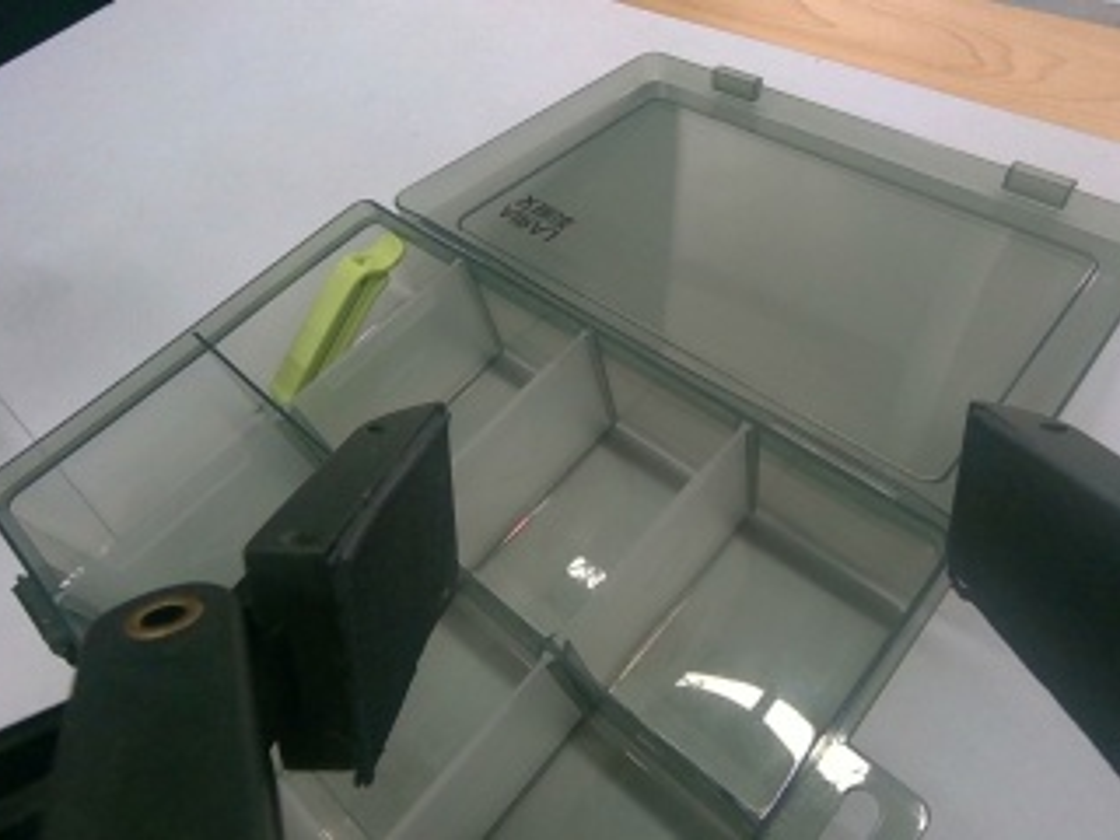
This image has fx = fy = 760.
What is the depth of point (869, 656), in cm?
17.7
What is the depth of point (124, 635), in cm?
6.2
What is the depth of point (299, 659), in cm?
6.8
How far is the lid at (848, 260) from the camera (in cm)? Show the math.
Real size ≈ 20.2 cm
Opposite edges: (553, 108), (1075, 377)
Apparent size = √((1075 − 553)² + (377 − 108)²) = 587 px
Depth = focal length × real size ÷ apparent size = 760 × 20.2 ÷ 587 = 26.2 cm
